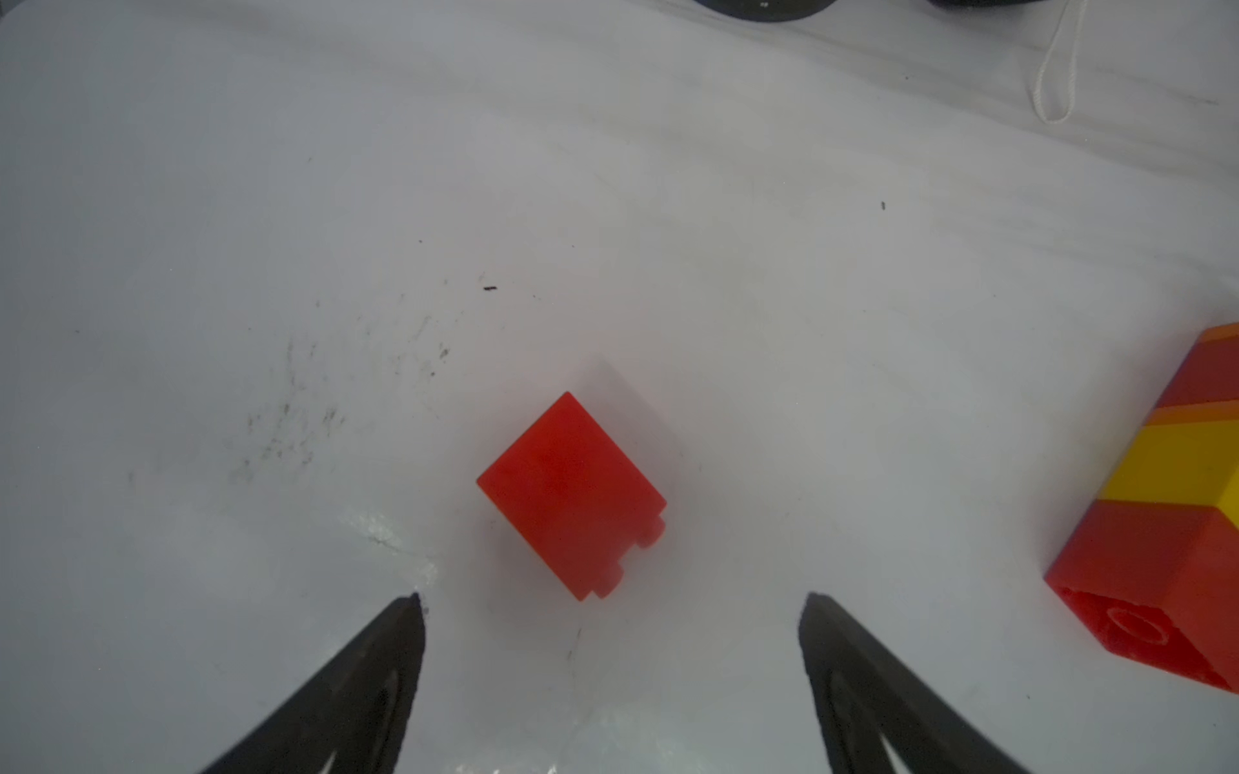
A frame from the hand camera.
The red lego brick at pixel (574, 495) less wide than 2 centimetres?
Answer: No
